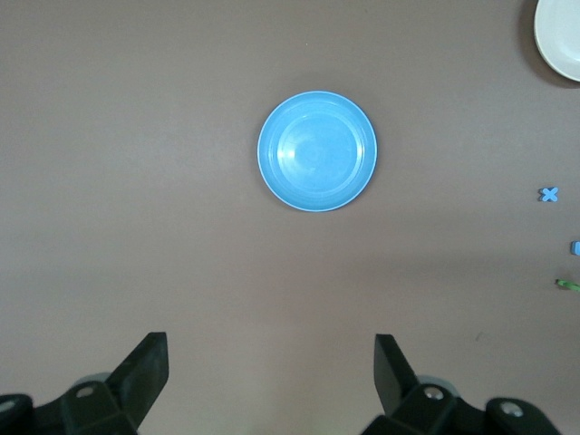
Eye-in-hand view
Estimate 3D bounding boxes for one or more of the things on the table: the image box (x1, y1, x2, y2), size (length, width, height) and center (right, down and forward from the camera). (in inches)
blue plate: [257, 91, 377, 212], [7.7, 7.6, 0.9], [1.8, -4.4, 23.8] in

